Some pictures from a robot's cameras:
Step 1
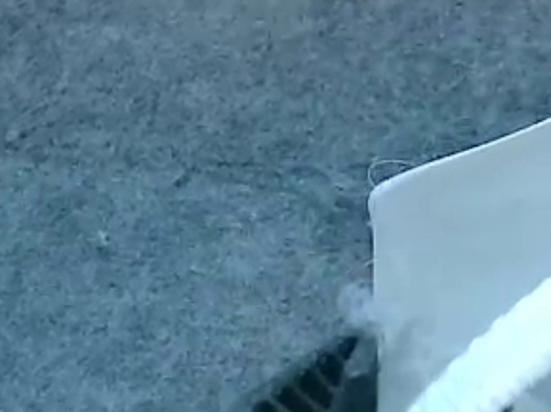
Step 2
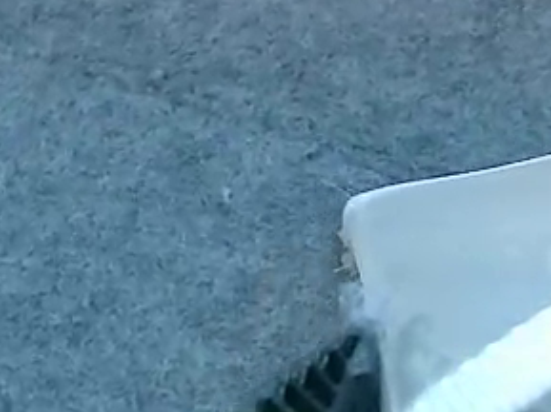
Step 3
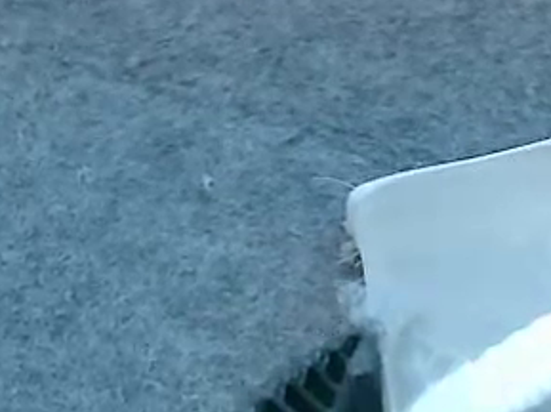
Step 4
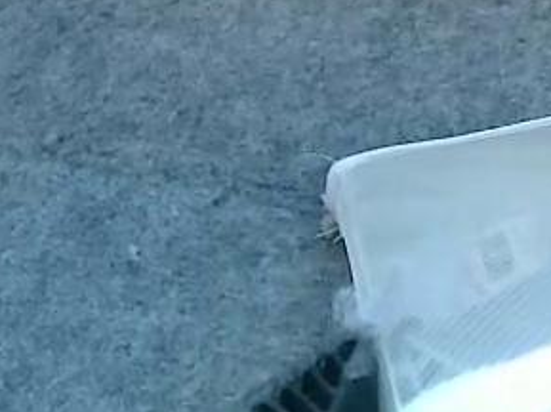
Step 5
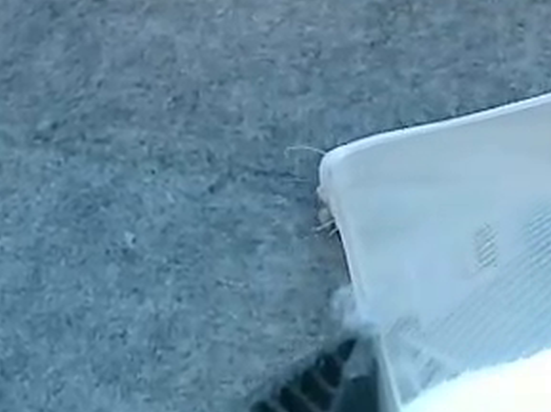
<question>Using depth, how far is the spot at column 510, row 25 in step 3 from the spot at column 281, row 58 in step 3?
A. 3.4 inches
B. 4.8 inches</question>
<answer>A.</answer>
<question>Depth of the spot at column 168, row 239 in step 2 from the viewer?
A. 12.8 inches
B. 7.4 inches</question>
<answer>A.</answer>
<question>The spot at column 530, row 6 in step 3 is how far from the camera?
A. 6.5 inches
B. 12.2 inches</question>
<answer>B.</answer>
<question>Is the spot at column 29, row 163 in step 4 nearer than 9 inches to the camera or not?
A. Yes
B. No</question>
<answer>B.</answer>
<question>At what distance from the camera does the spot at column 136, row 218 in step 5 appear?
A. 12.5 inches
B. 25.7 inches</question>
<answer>A.</answer>
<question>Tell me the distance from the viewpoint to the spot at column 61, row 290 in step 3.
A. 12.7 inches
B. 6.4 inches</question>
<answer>A.</answer>
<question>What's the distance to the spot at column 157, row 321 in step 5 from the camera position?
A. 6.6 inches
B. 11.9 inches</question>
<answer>B.</answer>
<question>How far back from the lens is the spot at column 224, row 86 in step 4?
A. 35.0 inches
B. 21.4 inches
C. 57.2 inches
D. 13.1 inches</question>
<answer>D.</answer>
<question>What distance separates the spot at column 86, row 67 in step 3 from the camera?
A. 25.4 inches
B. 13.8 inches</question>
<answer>B.</answer>
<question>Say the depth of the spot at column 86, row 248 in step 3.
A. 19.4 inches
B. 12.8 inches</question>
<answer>B.</answer>
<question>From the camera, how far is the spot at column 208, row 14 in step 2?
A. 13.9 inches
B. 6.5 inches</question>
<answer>A.</answer>
